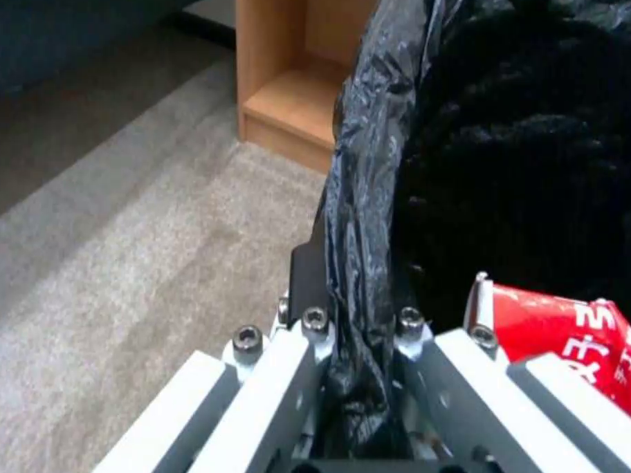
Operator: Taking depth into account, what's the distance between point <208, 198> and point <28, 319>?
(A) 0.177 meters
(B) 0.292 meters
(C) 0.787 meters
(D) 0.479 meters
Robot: (B) 0.292 meters
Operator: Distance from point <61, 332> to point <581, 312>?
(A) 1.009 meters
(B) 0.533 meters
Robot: (B) 0.533 meters
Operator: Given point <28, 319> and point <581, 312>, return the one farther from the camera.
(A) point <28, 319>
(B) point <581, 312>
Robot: (A) point <28, 319>
